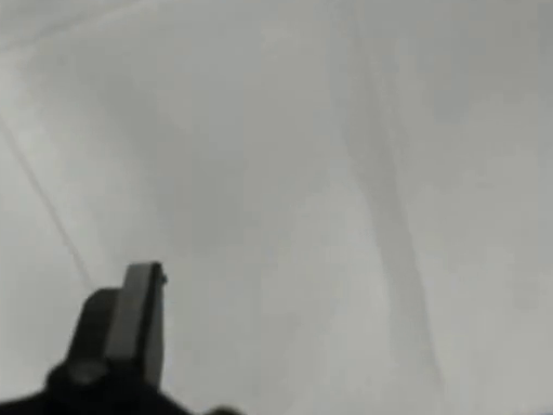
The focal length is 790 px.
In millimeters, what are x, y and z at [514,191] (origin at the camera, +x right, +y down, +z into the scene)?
(95, -7, 324)

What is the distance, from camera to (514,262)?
0.335 metres

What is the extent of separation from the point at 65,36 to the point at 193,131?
0.060m

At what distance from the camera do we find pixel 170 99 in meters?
0.305

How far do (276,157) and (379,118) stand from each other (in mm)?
43

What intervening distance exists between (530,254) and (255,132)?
125 mm

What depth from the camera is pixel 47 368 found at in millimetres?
354

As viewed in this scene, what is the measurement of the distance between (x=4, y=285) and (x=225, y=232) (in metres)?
0.099

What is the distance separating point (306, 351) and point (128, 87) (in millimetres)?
140

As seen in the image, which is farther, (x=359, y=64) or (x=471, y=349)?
(x=471, y=349)

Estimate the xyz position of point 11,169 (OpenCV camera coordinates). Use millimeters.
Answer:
(-107, -15, 315)

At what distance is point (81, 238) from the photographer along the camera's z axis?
1.078 feet

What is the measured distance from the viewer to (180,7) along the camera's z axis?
291mm

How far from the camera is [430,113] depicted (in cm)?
31.0

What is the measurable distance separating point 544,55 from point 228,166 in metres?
0.126

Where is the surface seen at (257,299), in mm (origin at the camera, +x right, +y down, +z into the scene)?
(-9, 40, 342)

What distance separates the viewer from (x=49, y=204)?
32.2 centimetres

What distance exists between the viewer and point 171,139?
0.312m

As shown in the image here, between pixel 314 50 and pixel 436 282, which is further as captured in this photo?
pixel 436 282

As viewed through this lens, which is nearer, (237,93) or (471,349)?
(237,93)

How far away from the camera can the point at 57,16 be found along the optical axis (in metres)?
0.291
